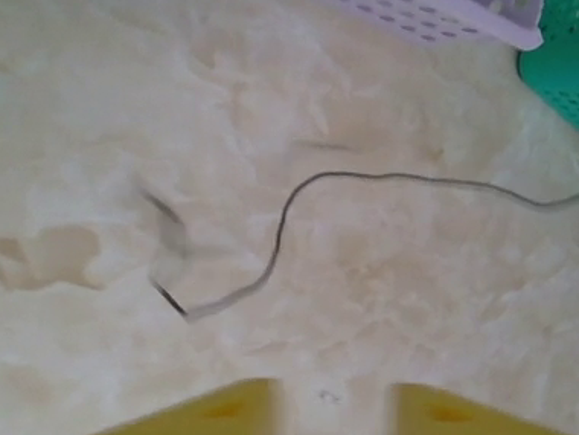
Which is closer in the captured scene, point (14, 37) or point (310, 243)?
point (14, 37)

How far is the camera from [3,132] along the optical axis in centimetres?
23.7

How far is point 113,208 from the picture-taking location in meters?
0.26

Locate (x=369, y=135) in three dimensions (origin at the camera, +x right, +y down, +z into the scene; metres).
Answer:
(0.044, -0.046, 0.328)

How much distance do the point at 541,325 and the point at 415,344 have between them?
0.12 m

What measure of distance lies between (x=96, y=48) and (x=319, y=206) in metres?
0.13

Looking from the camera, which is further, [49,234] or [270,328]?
[270,328]

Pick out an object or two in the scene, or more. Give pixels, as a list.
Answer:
- curled cable (354, 176)

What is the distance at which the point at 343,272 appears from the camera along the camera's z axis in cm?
32.4

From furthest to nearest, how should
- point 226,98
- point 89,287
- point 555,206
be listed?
point 555,206 > point 226,98 > point 89,287

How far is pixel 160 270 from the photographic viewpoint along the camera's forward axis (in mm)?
273

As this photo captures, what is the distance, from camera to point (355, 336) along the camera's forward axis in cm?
33.1

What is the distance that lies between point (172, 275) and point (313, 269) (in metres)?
0.08

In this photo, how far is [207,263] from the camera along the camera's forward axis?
0.28 meters

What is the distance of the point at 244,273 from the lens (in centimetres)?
29.4

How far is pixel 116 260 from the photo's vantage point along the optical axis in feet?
0.86

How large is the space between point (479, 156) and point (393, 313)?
116 millimetres

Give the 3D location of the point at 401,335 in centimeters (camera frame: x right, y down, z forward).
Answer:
(6.6, 6.8, 34.9)
